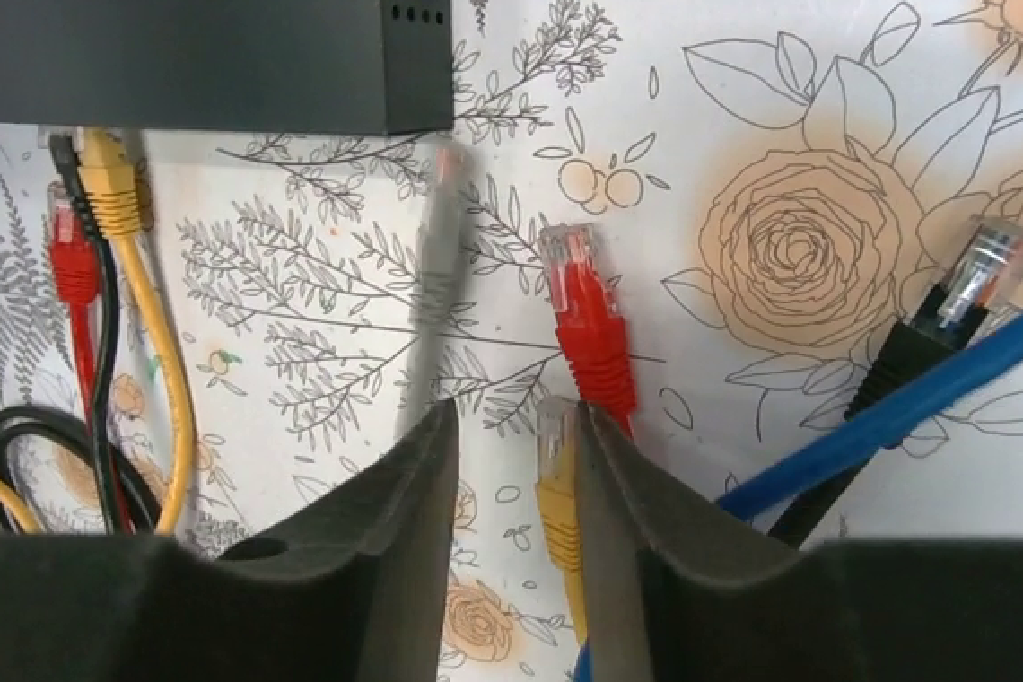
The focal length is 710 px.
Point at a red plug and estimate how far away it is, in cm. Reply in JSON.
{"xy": [591, 329], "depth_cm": 15.0}
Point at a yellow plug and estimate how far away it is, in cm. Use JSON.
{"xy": [104, 169], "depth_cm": 20.3}
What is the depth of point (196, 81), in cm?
16.1
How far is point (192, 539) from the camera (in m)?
0.265
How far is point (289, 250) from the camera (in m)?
0.198
